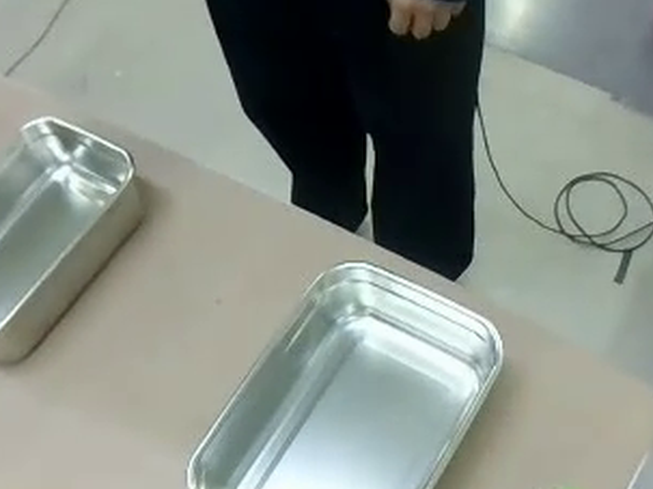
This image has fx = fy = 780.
Tell me the distance between the camera and the spot at pixel column 567, row 3.
Answer: 204 centimetres
Next: the spot at pixel column 544, row 281 or the end container located at column 350, row 416, which is closer to the camera?
Answer: the end container located at column 350, row 416
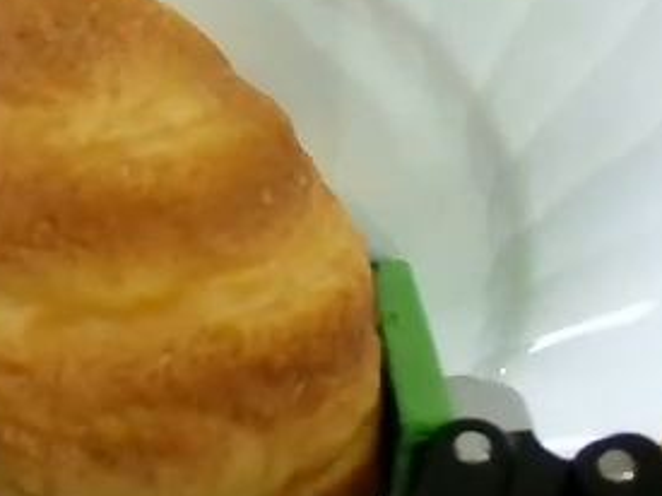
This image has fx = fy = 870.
Tell me the distance between the camera and the bread located at column 136, row 311.
Answer: 9 centimetres
Next: the spot at pixel column 253, row 285 or the spot at pixel column 374, row 215, which is closer to the camera?
Answer: the spot at pixel column 253, row 285
